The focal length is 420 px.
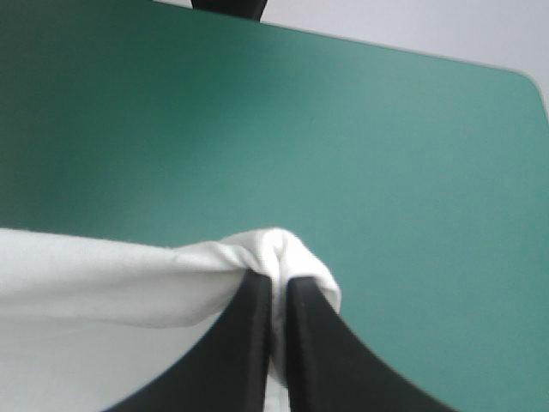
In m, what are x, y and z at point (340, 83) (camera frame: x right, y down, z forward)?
(0.079, -0.122, 0.504)

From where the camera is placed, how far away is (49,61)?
1.477 feet

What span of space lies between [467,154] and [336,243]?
0.197 m

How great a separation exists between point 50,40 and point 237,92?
0.208 meters

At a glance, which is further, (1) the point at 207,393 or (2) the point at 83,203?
(2) the point at 83,203

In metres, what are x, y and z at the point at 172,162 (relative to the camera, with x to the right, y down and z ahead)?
(-0.100, -0.023, 0.421)

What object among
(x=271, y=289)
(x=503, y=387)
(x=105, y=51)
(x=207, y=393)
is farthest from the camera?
(x=105, y=51)

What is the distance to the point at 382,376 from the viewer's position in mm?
69

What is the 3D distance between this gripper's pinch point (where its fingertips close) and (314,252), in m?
0.282

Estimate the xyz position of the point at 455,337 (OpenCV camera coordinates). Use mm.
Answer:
(163, 136, 382)

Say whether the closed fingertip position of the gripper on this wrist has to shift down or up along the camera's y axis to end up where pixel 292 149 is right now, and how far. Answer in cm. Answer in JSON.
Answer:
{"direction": "up", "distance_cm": 7.1}

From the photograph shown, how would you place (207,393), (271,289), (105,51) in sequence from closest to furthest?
(207,393) → (271,289) → (105,51)

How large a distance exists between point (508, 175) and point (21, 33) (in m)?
0.556

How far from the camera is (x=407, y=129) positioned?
0.488 meters

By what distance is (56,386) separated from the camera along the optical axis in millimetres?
311

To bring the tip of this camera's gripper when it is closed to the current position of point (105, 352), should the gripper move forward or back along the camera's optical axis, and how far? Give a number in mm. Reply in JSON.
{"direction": "forward", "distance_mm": 204}

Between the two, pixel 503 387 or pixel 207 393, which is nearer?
pixel 207 393

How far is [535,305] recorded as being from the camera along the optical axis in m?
0.410

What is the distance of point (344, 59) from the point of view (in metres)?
0.522

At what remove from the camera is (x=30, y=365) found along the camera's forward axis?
1.032 feet

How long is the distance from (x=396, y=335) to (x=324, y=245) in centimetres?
9.9

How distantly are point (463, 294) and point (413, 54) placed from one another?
0.304 metres

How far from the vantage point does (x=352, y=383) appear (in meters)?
0.067

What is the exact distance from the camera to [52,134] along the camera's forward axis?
41.3 cm

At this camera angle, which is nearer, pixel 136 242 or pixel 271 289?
pixel 271 289

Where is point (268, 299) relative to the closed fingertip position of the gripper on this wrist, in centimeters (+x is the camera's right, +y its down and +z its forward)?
(-0.2, -0.5, -2.2)

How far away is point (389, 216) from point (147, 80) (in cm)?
29.5
